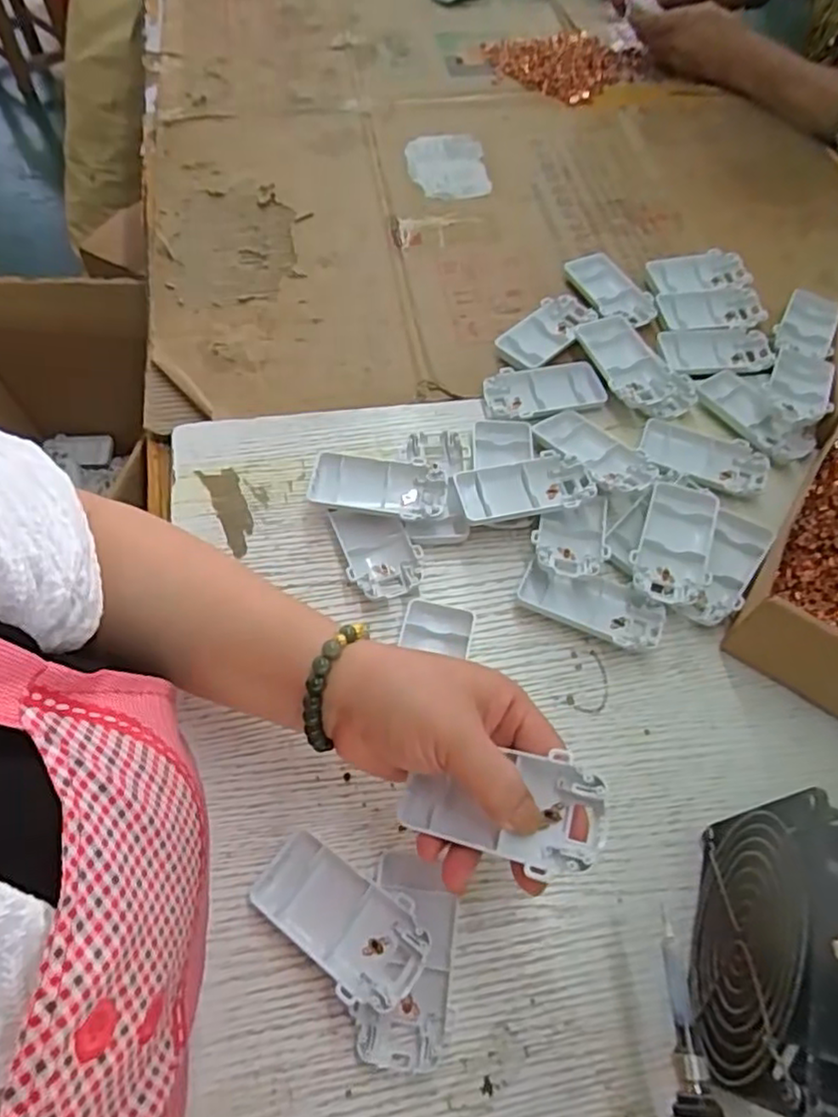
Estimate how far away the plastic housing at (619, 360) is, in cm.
54.9
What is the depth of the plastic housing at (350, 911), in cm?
34.5
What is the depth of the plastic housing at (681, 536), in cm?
46.4
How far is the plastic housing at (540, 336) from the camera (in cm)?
58.1
